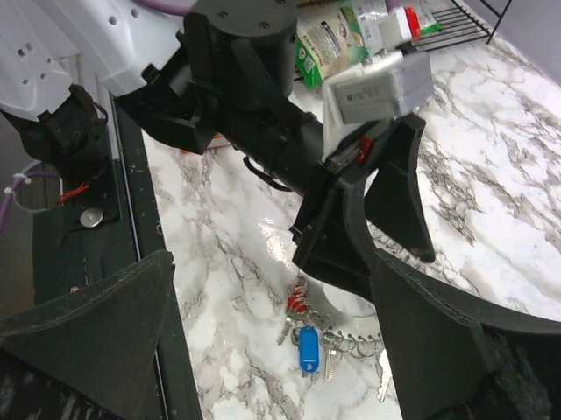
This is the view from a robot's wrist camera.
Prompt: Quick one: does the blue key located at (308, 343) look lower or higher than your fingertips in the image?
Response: lower

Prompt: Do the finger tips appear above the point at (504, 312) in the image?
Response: yes

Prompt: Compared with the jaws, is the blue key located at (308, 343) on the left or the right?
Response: right

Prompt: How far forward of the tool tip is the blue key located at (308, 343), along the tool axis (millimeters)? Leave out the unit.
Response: 51

